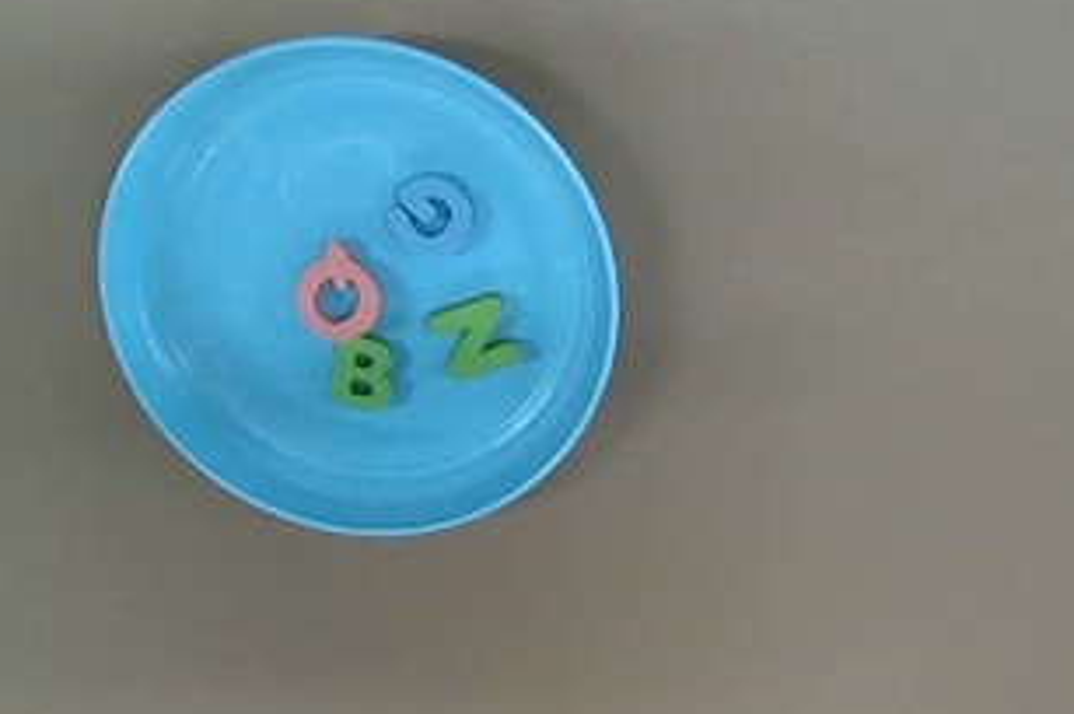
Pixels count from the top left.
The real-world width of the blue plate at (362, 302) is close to 7.7 in.
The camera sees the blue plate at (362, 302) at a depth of 21.0 in.
